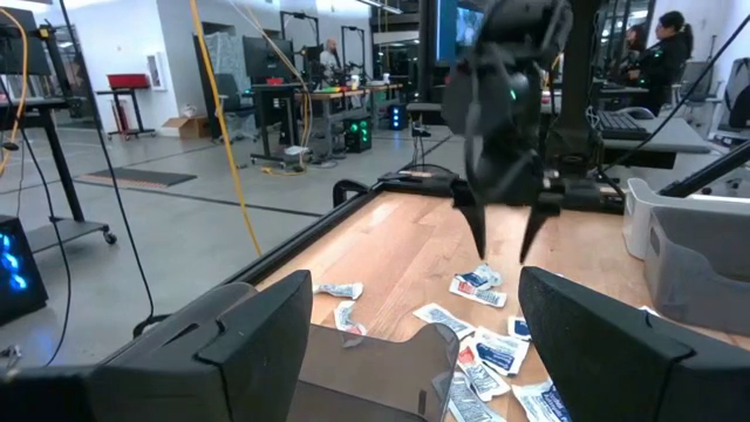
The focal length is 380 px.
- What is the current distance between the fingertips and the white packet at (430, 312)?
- 30.7 cm.
